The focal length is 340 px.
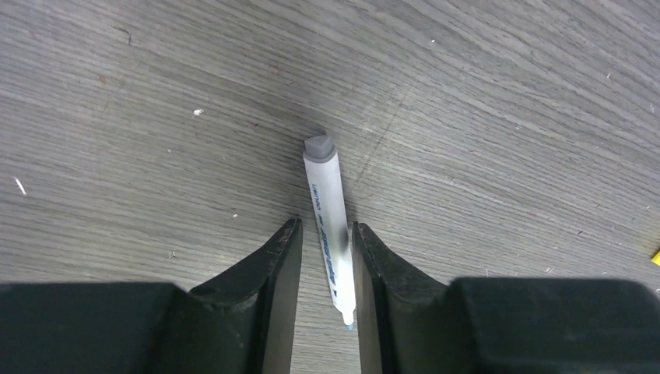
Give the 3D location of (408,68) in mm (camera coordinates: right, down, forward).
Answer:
(29, -45, 125)

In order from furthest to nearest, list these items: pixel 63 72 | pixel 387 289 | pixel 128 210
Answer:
pixel 128 210, pixel 63 72, pixel 387 289

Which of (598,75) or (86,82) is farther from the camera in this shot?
(598,75)

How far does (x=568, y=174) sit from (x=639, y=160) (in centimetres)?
4.0

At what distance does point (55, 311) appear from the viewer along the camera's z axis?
0.033m

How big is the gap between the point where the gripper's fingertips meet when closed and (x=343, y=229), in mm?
9

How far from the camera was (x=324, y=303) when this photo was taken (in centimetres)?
17.7

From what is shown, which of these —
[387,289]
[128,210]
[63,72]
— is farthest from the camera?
[128,210]

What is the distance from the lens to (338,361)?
0.204 metres

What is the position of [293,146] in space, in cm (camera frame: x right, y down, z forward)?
(-1.4, -1.7, 13.1)

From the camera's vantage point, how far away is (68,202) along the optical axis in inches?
4.95

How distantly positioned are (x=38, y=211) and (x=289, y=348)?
0.352 feet

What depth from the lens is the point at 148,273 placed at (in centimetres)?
14.8

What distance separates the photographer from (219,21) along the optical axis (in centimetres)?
10.6

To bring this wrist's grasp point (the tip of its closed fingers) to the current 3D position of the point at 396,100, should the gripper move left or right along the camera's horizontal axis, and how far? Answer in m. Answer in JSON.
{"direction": "right", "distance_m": 0.028}

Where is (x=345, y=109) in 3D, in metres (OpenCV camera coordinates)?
(0.006, -0.030, 0.128)

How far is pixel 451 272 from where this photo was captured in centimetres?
18.3

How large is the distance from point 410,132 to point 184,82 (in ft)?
0.284

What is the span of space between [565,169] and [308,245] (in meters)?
0.130

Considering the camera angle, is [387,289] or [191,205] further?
[191,205]

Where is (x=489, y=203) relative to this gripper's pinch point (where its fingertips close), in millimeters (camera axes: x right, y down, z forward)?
(81, -11, 15)

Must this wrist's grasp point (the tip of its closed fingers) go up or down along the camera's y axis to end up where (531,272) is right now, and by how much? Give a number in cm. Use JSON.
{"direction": "down", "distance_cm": 3.1}

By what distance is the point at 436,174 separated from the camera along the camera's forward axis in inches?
5.90

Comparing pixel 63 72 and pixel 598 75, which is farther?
pixel 598 75

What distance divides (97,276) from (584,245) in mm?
253

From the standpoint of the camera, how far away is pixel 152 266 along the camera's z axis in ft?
0.480

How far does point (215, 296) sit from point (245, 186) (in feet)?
0.238
